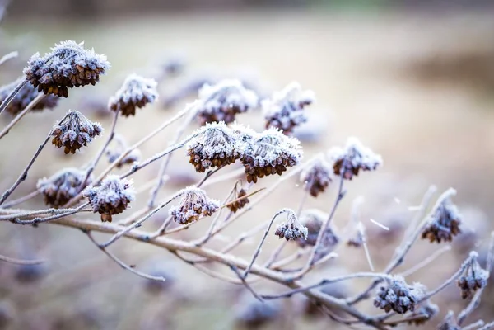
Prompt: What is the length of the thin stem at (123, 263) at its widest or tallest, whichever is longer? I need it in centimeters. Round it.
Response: Around 4 cm

